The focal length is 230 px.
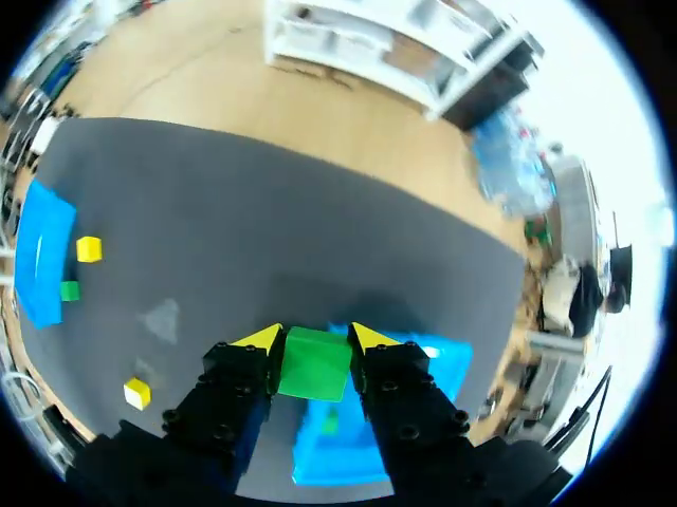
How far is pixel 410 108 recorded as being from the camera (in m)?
1.148

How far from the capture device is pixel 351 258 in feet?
0.841

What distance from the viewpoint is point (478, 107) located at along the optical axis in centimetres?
94.5

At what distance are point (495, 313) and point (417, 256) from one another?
0.203 m

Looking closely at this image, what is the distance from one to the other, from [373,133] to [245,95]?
30.14 inches

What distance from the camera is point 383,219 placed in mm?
266

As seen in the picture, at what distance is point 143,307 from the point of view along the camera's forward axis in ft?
0.683

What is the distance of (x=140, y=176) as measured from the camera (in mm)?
220

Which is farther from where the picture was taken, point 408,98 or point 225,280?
point 408,98

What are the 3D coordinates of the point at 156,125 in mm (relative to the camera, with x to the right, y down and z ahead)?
(-258, -186, 228)

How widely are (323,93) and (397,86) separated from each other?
43.7 cm

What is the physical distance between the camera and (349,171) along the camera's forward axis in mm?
264

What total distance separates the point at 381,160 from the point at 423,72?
2.296 feet

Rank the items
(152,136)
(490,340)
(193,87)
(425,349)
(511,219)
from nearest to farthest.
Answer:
(425,349), (152,136), (490,340), (193,87), (511,219)

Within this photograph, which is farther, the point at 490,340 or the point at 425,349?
the point at 490,340

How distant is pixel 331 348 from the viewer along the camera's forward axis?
0.099m

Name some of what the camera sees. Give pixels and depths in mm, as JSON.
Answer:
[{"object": "green cube", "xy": [314, 367], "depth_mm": 97}]

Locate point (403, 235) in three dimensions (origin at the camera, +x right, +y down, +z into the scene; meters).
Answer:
(0.098, -0.015, 0.269)
